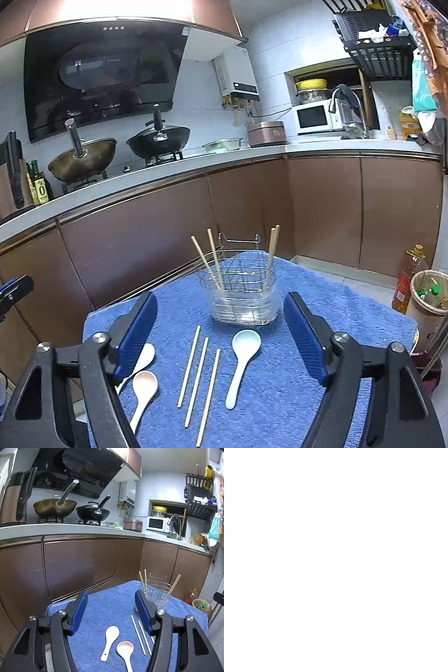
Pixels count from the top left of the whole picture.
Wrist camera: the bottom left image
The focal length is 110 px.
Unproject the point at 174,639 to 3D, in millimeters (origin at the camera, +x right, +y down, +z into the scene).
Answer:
(236, 292, 256)

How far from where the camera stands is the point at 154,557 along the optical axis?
1235mm

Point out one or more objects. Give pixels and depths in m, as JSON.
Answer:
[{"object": "white spoon", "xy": [110, 643], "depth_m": 0.252}]

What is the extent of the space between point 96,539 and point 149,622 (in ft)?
1.95

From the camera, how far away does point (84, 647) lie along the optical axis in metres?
0.23

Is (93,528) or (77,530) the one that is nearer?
(77,530)

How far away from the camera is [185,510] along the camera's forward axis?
3.912ft

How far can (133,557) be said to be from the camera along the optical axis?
1.12 meters

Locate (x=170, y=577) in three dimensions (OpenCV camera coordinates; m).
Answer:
(0.710, 0.201, 1.136)

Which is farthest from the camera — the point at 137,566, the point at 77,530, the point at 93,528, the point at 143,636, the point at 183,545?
the point at 137,566

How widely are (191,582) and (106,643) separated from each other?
1.20 meters

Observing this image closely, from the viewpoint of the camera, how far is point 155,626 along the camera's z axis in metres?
0.07

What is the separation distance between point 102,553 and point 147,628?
0.65 m

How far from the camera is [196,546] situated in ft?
2.90

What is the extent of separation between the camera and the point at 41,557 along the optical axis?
375 millimetres

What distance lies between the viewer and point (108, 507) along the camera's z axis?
1.42 metres

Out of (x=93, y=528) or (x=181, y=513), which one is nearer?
(x=93, y=528)

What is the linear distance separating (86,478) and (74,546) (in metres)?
0.80
